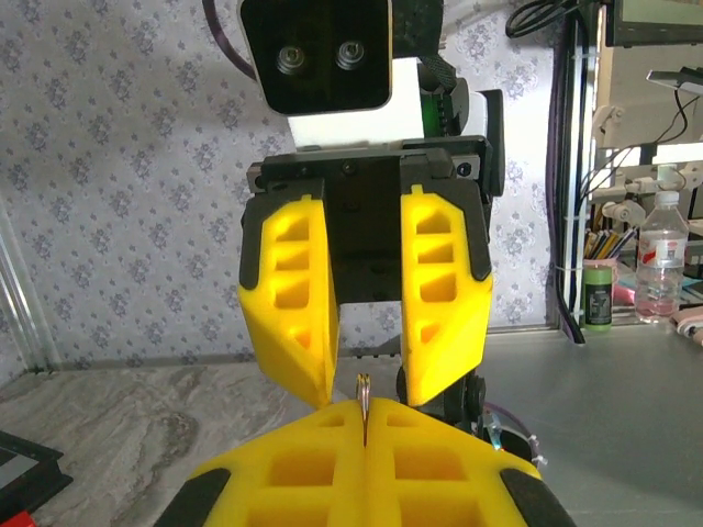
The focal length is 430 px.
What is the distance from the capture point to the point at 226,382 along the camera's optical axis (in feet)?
2.32

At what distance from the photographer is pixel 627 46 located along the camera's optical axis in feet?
1.81

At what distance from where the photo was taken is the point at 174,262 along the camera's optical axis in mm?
804

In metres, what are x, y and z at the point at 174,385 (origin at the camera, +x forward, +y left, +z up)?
(0.716, 0.305, -0.203)

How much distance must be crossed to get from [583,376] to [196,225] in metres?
0.68

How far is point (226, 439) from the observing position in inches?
22.69

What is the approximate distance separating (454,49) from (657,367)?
1.859ft

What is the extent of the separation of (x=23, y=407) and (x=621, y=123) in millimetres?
1049

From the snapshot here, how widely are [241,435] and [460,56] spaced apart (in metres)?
0.64

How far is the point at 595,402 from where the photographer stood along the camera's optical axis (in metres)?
0.57

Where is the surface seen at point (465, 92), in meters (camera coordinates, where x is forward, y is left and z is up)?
(0.291, -0.073, 0.116)

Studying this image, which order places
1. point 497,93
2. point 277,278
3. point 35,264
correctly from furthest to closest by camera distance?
point 35,264 > point 497,93 > point 277,278

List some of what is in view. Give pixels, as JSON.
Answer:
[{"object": "thin metal keyring", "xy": [363, 390]}]

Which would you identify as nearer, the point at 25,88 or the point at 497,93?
the point at 497,93

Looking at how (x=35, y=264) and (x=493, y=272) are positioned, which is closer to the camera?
(x=493, y=272)

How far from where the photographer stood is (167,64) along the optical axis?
0.70 metres

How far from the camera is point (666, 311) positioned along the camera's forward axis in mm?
738

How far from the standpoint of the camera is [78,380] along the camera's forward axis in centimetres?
76.0
